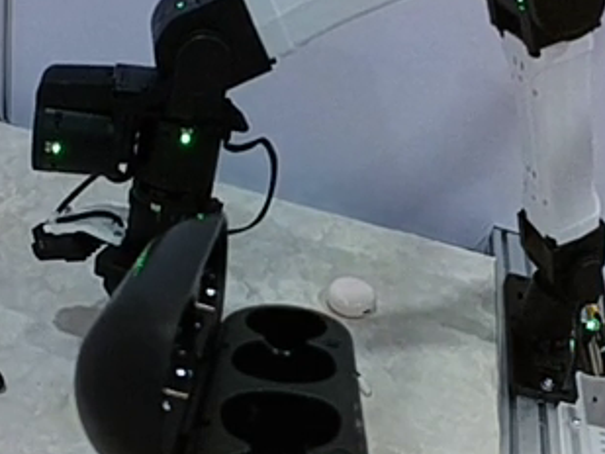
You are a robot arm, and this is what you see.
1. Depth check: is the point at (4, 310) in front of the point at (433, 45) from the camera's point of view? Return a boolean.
True
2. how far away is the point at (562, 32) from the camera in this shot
16.7 in
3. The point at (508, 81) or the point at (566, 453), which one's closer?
The point at (566, 453)
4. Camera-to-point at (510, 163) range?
31.6 in
